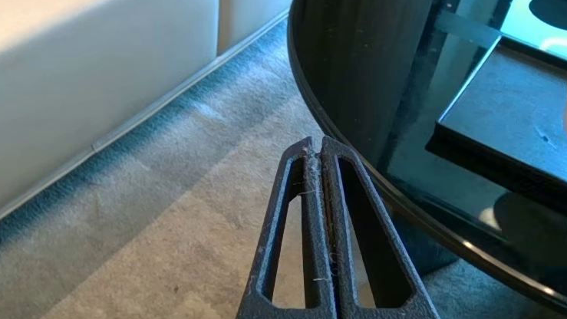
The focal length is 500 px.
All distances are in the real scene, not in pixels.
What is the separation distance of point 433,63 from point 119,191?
2.264 ft

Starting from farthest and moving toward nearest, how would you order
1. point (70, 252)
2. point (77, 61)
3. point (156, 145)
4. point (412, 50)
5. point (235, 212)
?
point (156, 145) → point (235, 212) → point (70, 252) → point (77, 61) → point (412, 50)

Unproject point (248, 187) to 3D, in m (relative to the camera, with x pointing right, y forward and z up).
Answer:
(-0.077, 1.084, -0.062)

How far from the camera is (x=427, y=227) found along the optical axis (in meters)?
0.479

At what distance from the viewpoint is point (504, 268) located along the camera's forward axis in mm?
449

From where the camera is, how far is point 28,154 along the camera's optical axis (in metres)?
0.808

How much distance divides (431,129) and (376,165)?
9.7 centimetres

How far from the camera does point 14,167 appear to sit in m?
0.795

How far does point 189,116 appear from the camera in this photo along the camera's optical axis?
48.92 inches

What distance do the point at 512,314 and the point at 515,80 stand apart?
473 mm

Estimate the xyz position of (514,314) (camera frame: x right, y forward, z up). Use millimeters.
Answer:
(420, 905, -283)

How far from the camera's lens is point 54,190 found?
40.81 inches

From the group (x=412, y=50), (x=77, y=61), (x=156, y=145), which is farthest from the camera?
(x=156, y=145)

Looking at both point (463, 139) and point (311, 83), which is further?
point (311, 83)

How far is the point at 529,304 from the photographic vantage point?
0.922 m

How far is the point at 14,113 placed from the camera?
74.1cm

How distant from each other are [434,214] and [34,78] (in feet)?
1.962

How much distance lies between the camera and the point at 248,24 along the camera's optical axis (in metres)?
1.227

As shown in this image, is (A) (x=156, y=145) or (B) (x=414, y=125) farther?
(A) (x=156, y=145)

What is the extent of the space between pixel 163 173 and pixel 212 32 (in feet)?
1.070

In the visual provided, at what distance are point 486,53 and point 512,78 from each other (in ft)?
0.220

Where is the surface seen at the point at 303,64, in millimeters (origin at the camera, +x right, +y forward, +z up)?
(25, 650, 121)

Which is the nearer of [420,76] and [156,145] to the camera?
[420,76]
